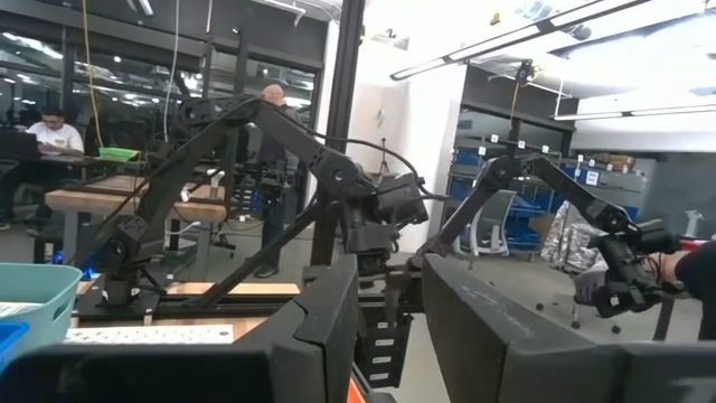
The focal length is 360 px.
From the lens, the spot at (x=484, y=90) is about 16 feet away.
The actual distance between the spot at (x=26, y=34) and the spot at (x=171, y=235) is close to 8 feet.
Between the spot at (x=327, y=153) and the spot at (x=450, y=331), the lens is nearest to the spot at (x=450, y=331).
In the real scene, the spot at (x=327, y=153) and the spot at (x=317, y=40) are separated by 14 feet, point to point.
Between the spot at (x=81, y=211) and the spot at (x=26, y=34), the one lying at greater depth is the spot at (x=26, y=34).
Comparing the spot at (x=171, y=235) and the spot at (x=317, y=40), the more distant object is the spot at (x=317, y=40).
